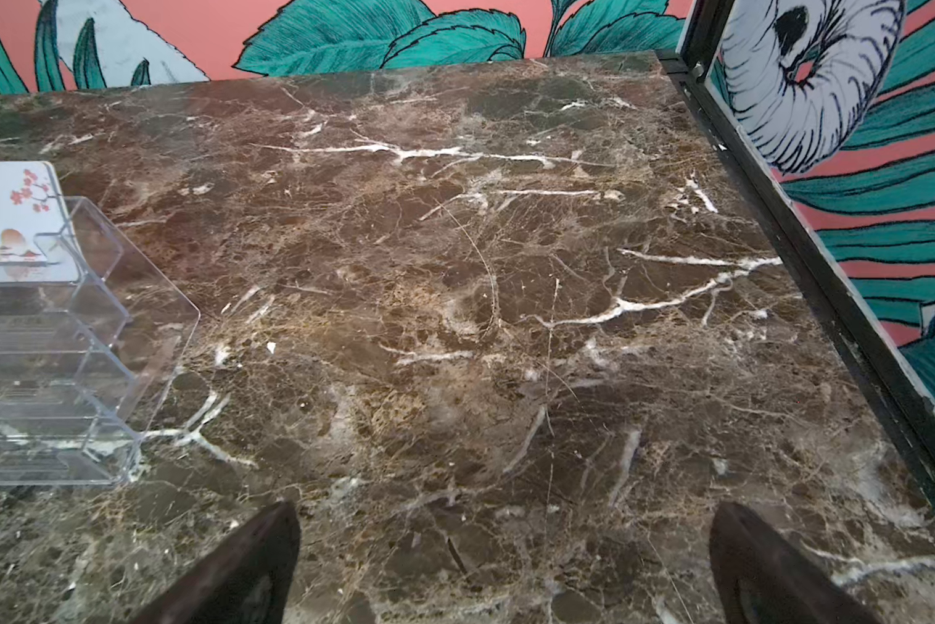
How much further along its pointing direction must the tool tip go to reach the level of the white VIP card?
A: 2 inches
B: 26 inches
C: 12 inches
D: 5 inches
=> D
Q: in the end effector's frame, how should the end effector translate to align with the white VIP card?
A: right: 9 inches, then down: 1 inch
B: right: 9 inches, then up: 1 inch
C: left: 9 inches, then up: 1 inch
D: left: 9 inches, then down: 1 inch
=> C
